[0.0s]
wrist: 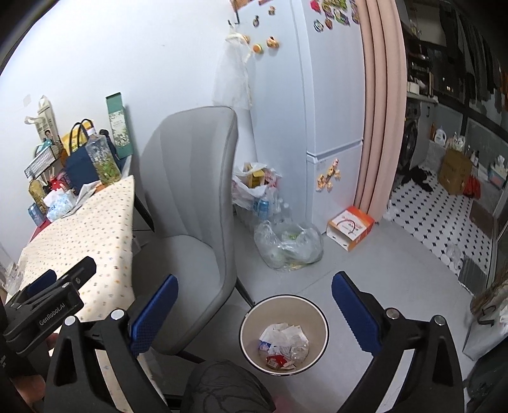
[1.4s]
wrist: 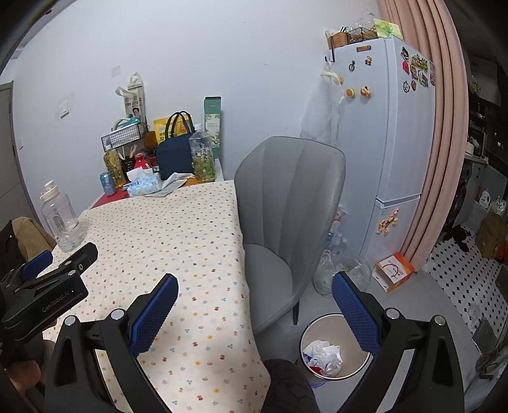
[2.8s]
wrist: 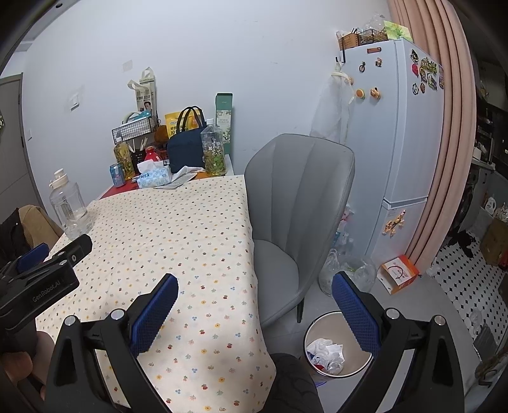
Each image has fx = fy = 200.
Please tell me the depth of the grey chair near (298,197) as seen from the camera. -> 70.8 cm
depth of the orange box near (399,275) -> 97.3 cm
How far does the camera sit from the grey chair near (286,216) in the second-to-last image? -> 72.8 cm
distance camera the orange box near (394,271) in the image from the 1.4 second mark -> 101.2 cm
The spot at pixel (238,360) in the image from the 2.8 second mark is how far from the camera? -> 21.0 cm
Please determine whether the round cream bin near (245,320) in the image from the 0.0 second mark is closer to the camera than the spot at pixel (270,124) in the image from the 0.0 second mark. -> yes
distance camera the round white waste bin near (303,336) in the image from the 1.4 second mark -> 53.3 cm
